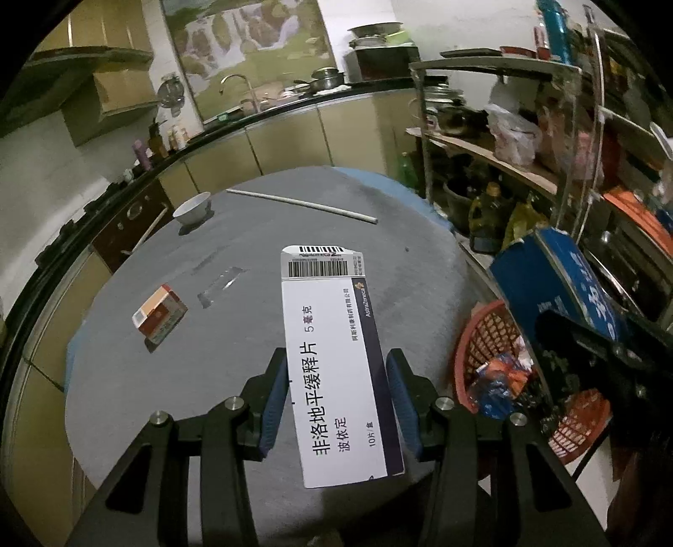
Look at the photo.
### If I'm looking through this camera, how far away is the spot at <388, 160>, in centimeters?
around 150.0 cm

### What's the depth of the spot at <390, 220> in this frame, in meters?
around 0.392 m

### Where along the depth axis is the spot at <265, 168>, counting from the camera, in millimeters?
around 1407 mm

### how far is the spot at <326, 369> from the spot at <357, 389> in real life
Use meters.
around 0.017 m

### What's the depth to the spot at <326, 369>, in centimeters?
around 11.2 cm

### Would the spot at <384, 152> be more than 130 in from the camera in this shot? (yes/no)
no

